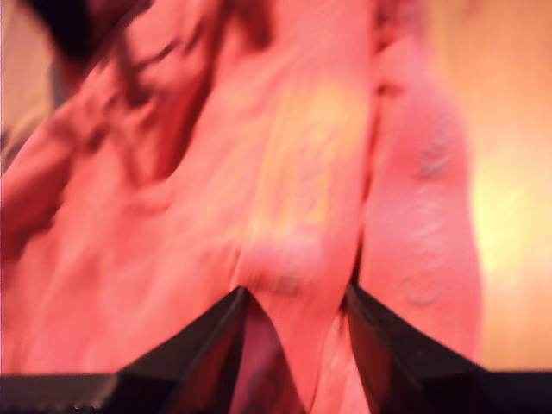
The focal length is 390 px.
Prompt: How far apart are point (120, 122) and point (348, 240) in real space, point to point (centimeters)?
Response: 12.4

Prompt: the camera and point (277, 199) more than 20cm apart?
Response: nope

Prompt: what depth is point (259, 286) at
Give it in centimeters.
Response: 13.3

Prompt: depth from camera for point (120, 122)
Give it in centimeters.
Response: 18.6

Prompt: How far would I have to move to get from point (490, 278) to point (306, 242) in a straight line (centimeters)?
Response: 6.3

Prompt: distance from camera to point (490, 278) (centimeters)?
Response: 13.3

